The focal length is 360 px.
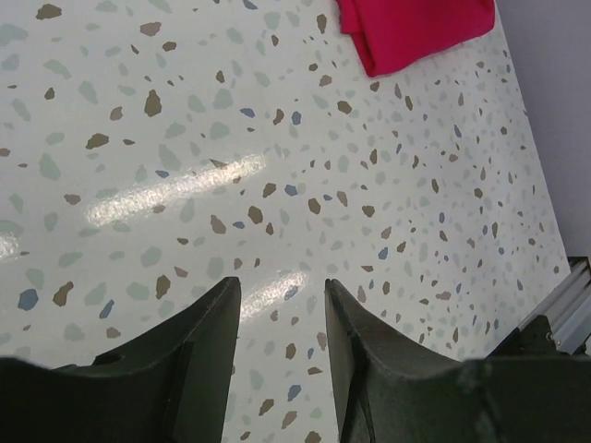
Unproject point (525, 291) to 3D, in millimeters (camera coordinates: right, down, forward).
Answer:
(375, 111, 596)

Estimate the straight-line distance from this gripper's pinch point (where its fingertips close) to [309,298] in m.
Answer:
0.247

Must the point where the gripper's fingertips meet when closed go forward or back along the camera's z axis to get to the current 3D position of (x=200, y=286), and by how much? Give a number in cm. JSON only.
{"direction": "forward", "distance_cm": 18.3}

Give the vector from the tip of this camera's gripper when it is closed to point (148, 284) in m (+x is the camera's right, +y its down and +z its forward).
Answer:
(-0.124, 0.028, 0.161)

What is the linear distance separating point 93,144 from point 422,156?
0.393 meters

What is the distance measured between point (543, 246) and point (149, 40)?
0.679 meters

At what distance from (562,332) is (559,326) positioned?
1.7cm

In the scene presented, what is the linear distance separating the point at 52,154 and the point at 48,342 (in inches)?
5.74

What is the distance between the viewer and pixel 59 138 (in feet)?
0.932

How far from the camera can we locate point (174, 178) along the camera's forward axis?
0.326 meters

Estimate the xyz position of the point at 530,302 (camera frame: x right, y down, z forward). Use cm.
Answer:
(38.5, 13.1, 59.9)

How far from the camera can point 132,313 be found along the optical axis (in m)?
0.301

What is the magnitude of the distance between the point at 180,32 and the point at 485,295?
528mm

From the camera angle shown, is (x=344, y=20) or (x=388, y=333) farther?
(x=344, y=20)

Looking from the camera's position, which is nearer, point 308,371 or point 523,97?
point 308,371

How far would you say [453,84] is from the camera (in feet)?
1.774

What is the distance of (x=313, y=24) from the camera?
1.370 ft

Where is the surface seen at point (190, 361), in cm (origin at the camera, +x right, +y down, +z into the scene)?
(-2.4, 3.0, 7.7)

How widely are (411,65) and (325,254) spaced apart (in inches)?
11.74

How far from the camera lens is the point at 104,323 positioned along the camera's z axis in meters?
0.290

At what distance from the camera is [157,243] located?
1.034ft

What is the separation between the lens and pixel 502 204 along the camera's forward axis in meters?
0.580

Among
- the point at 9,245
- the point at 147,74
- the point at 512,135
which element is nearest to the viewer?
the point at 9,245

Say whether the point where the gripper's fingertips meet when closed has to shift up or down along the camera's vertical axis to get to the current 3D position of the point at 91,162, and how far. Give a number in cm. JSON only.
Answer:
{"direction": "up", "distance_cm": 7.5}

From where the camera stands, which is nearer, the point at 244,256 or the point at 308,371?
the point at 244,256

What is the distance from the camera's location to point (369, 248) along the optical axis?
43.4cm

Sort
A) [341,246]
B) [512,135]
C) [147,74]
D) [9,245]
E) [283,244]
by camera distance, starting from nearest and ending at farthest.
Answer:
[9,245] → [147,74] → [283,244] → [341,246] → [512,135]
